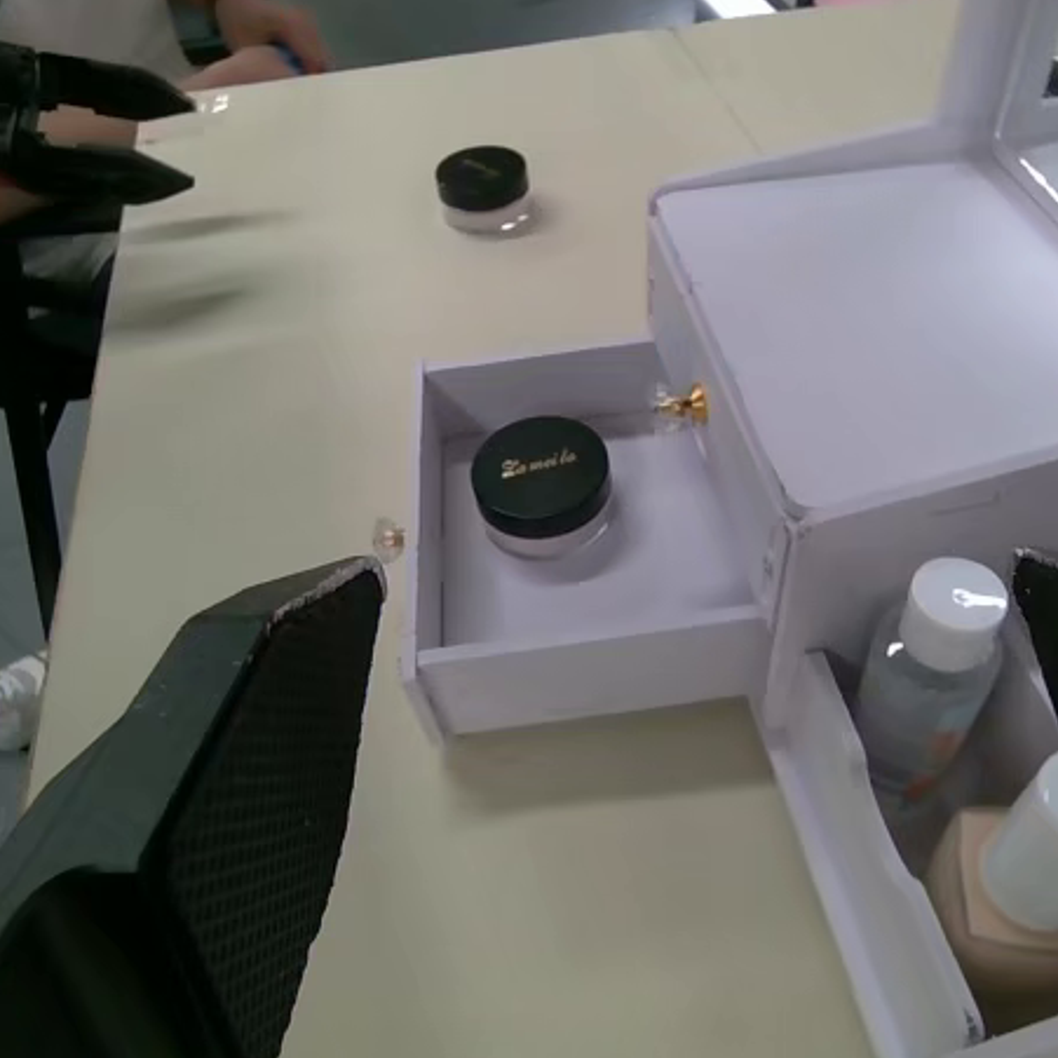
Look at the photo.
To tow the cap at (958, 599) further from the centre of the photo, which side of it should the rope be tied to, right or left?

right

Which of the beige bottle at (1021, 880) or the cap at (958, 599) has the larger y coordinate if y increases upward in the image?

the cap

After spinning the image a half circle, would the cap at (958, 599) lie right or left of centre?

left

